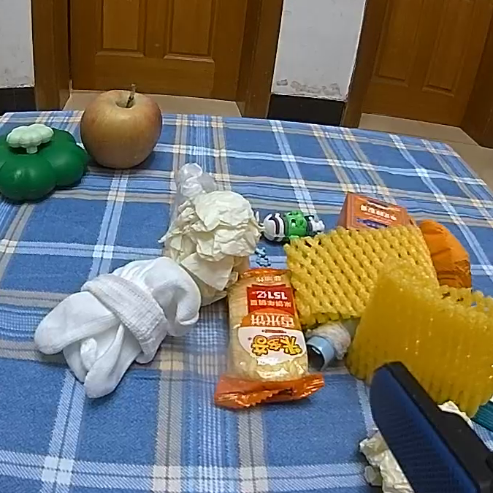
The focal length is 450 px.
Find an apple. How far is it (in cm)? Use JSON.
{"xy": [122, 128], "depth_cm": 35.1}
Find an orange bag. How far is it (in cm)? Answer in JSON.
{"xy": [447, 252], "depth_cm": 22.7}
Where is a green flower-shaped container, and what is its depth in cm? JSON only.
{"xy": [31, 164], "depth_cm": 33.1}
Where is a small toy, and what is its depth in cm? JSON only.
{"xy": [290, 225], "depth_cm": 30.6}
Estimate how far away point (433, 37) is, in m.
1.86
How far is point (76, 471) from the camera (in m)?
0.17
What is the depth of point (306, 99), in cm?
184.6
